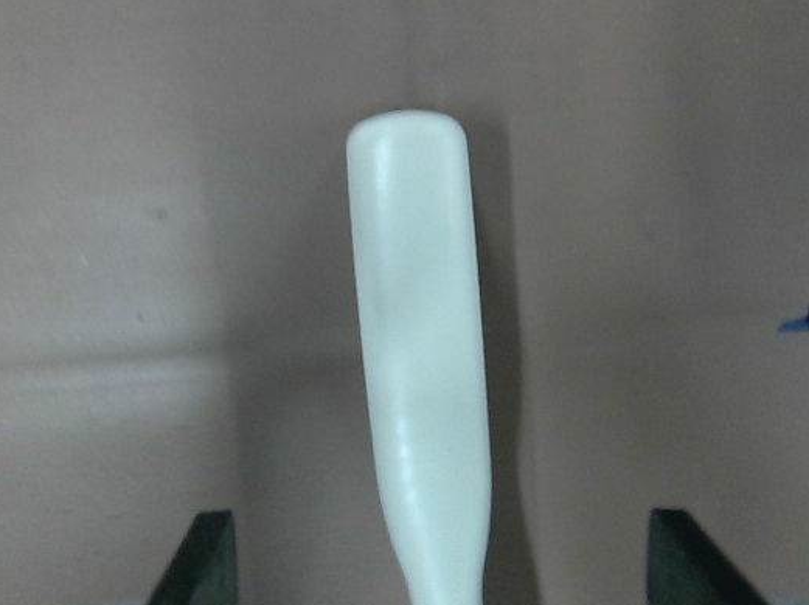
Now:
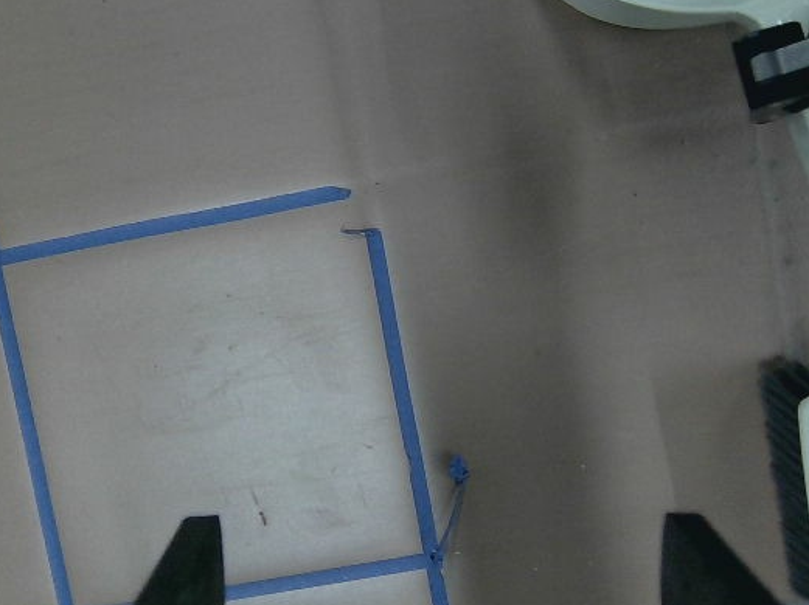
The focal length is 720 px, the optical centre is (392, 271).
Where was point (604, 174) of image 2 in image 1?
out of view
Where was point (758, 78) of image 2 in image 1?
moved
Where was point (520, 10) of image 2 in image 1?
out of view
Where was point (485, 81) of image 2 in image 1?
out of view
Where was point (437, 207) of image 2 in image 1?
out of view
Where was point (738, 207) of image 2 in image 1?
out of view
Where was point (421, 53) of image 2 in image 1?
out of view
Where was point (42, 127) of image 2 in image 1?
out of view
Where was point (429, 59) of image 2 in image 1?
out of view
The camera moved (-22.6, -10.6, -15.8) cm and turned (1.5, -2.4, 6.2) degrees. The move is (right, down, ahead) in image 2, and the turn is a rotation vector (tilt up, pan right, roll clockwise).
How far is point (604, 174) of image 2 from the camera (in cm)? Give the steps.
Match in image 1: out of view, so can't triangulate
Depth ≈ 43.7 cm
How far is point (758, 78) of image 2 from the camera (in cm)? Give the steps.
Match in image 1: it moved, so can't triangulate
Depth ≈ 27.6 cm
